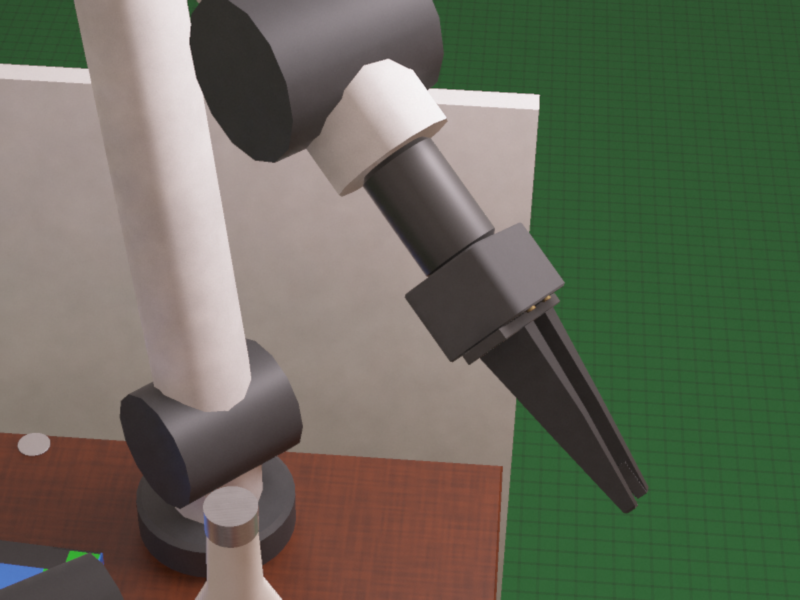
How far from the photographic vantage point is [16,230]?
157.5cm

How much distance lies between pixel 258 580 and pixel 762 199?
212.4 cm

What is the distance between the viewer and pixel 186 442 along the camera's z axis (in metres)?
1.296

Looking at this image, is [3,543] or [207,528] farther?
[3,543]

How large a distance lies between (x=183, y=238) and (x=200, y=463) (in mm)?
167

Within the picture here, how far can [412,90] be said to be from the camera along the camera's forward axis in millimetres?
952

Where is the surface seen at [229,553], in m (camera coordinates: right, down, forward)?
(-0.093, 0.139, 1.028)

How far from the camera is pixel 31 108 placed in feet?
4.898

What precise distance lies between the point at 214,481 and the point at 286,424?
6.6cm

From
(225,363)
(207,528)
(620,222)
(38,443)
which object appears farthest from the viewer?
(620,222)

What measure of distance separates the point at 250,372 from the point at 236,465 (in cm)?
6.6

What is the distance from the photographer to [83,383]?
1684 mm

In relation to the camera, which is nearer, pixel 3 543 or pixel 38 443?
pixel 3 543

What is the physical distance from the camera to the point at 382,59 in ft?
3.115

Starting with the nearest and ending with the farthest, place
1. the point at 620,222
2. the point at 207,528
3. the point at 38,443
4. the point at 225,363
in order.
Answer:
the point at 207,528, the point at 225,363, the point at 38,443, the point at 620,222

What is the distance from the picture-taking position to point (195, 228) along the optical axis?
1236 millimetres

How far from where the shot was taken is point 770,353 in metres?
2.760

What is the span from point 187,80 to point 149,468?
0.309 m

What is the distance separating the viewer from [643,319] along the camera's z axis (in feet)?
9.232

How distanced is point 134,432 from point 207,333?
0.116 metres

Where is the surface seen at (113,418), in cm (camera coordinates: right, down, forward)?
(-26.0, 10.8, 171.0)

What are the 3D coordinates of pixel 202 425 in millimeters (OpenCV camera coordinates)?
(-137, 87, 1303)

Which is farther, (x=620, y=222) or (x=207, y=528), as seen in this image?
(x=620, y=222)
